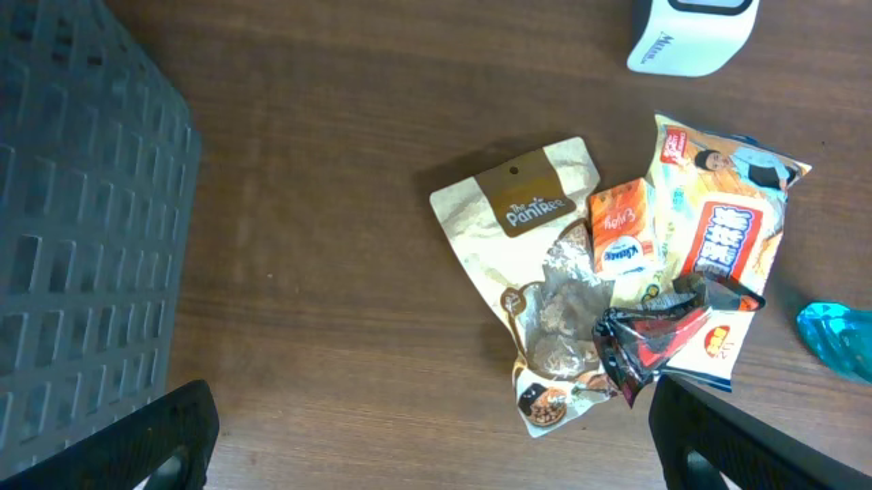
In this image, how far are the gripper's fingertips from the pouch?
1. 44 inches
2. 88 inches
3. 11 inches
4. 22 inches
3.
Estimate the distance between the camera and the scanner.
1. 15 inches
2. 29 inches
1.
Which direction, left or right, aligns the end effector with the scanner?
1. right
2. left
1.
